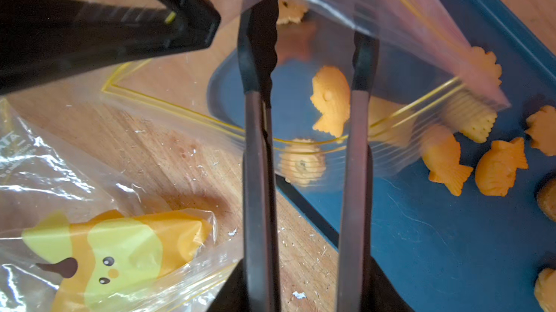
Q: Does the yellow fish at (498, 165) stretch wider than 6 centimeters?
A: no
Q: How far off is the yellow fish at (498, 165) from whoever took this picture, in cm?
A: 22.5
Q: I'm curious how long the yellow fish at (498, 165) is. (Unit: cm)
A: 6.5
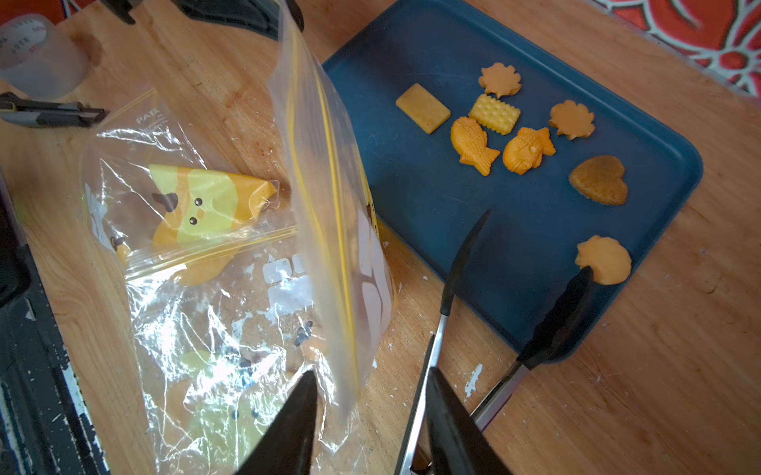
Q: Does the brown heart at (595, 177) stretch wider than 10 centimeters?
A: no
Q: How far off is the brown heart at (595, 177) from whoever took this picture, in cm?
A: 26.0
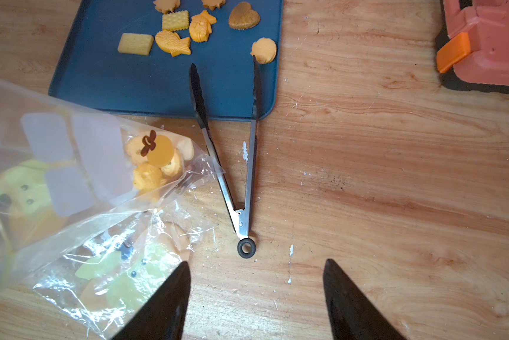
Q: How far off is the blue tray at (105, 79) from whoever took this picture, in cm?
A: 34.0
